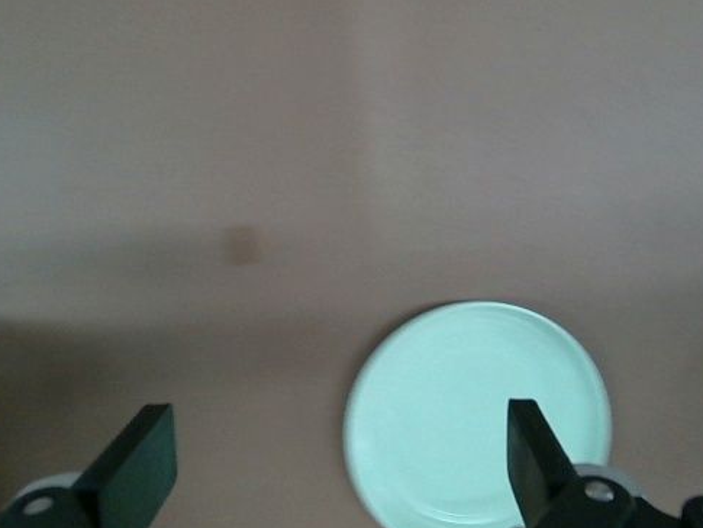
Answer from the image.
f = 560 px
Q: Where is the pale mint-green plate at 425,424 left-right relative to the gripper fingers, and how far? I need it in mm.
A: 45 millimeters to the right.
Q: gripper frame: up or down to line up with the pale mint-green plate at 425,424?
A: Down.
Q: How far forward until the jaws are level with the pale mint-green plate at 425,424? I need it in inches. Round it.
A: 10 inches.
